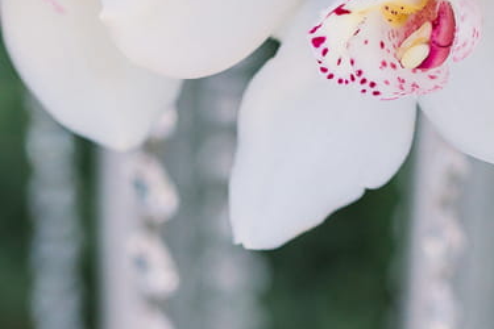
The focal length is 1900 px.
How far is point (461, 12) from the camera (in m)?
0.331
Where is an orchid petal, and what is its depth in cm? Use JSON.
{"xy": [310, 138], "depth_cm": 35.2}
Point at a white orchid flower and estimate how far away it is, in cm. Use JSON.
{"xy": [355, 23], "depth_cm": 33.1}
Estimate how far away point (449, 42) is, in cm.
33.2
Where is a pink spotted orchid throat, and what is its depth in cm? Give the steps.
Location: (398, 32)
Opposite edges: (319, 63), (476, 3)
Span in pixels = sqrt((476 - 319)^2 + (63 - 3)^2) = 168 px
Physical span: about 2.9 cm
Depth = focal length * physical span / span in pixels = 1900 * 2.9 / 168 = 32.8 cm
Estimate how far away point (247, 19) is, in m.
0.347
